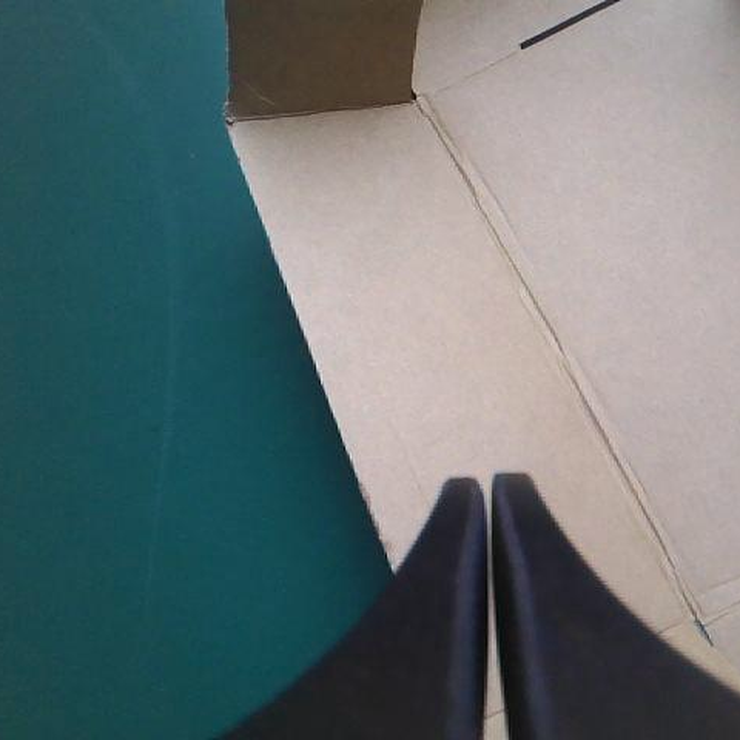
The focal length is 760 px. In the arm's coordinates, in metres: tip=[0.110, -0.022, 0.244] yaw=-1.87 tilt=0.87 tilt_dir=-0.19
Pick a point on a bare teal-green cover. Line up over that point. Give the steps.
Bare teal-green cover: at (130, 384)
Spot straight below the gripper: (556, 653)
Gap right in the image ≈ -0.197 m
Gap up in the image ≈ 0.129 m
Image right, in the arm's axes = (cos(yaw), sin(yaw)) = (cos(-1.87), sin(-1.87)) = (-0.295, -0.956)
Image up, in the arm's axes = (-sin(yaw), cos(yaw)) = (0.956, -0.295)
Move = gap right × image right + gap up × image up = -0.197 × (-0.295, -0.956) + 0.129 × (0.956, -0.295) = (0.181, 0.150) m
Goal = tip + move = (0.110, -0.022) + (0.181, 0.150) = (0.291, 0.128) m
Distance to move = √(0.181² + 0.150²) = 0.235 m
Lined up to begin with (within 0.02 m)? 0.235 ≥ 0.02, so no
